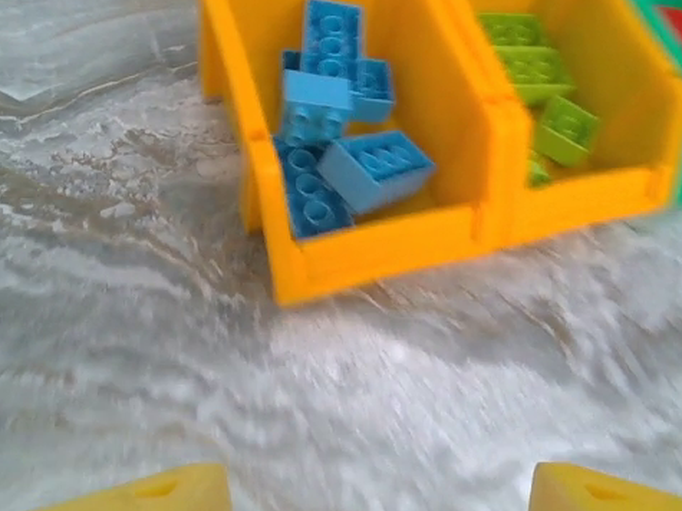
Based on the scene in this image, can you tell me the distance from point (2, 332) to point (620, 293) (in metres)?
0.328

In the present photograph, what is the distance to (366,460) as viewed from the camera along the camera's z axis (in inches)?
10.19

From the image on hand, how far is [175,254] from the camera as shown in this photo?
0.287m

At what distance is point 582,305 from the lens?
0.320 meters

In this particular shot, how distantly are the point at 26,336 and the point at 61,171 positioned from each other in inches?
3.47

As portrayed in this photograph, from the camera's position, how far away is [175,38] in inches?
13.72

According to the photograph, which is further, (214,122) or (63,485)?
(214,122)

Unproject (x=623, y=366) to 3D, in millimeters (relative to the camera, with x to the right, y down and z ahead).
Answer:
(160, 63, 307)

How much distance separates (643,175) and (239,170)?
0.749ft

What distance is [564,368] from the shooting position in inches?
11.79

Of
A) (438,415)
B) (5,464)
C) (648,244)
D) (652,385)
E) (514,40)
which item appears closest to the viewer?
(5,464)

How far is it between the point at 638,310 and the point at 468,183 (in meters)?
0.138

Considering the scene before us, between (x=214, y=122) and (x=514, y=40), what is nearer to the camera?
(x=214, y=122)

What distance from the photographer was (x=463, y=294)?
30.8cm

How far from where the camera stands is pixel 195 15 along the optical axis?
1.181 feet

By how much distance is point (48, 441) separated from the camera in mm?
238

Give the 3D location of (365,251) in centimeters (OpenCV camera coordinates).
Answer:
(1.2, -0.2, 26.2)

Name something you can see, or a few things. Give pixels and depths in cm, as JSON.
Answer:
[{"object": "containers", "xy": [379, 246], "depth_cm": 26.4}, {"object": "orange bin", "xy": [338, 261], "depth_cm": 25.9}]
